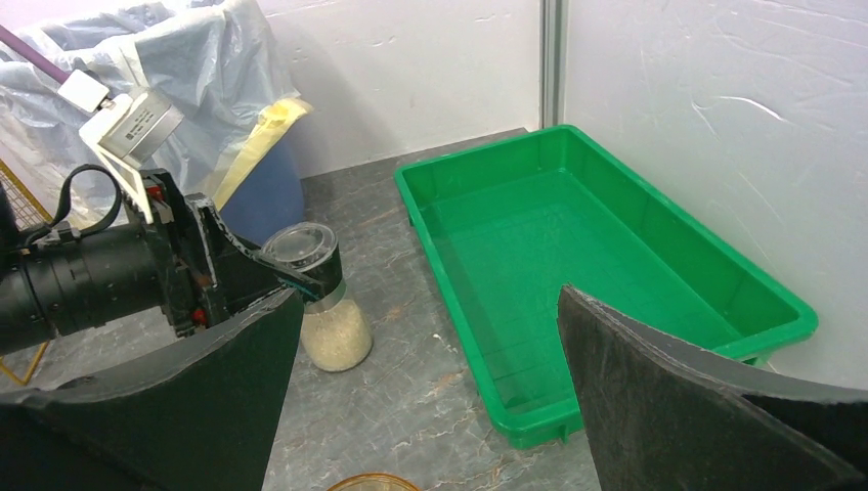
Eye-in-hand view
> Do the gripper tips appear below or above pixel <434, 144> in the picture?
Below
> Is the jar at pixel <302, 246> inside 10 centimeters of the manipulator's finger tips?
Nope
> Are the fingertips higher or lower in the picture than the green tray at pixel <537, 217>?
Lower
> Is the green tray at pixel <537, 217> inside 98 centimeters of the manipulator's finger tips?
Yep
